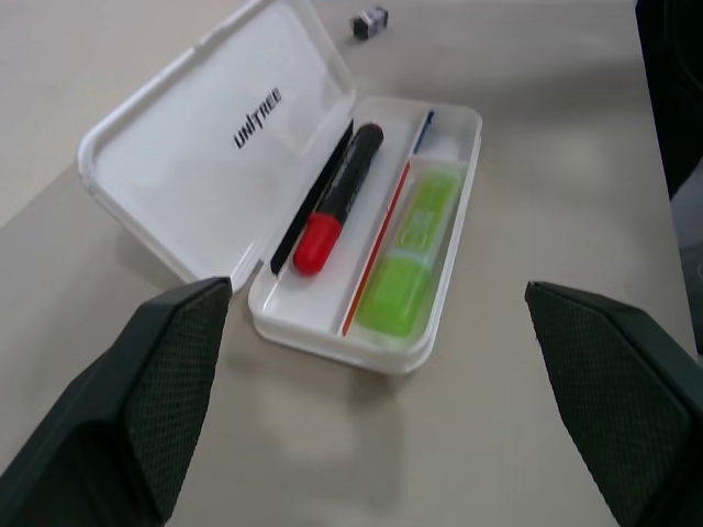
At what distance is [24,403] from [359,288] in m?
0.161

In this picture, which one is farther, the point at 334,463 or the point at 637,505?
the point at 334,463

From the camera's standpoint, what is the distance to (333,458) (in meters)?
0.172

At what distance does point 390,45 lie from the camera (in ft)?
1.323

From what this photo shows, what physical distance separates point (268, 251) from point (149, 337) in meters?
0.159

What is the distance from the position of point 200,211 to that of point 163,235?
2.5 cm

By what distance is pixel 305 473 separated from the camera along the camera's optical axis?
0.169 m

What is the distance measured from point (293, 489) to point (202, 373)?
10.4 cm

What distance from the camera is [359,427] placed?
18.0 cm

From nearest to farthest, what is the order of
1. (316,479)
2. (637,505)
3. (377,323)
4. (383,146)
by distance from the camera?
(637,505), (316,479), (377,323), (383,146)

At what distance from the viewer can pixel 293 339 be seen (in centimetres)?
20.1

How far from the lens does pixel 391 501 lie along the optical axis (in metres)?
0.161

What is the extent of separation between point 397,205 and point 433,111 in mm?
94

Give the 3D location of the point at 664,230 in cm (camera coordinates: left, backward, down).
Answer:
(-17.6, -24.0, -2.0)

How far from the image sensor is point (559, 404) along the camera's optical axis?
87 millimetres

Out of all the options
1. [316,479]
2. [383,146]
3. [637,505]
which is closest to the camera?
[637,505]

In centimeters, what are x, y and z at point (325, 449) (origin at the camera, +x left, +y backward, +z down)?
(1.0, -17.5, 7.5)

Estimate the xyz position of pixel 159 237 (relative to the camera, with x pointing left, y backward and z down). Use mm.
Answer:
(79, -180, -11)

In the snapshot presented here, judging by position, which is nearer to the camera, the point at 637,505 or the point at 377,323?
the point at 637,505

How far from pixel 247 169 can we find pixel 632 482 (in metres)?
0.209

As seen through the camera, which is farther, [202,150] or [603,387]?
[202,150]

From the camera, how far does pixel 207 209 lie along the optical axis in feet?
0.674

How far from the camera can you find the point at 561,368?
8.7 centimetres
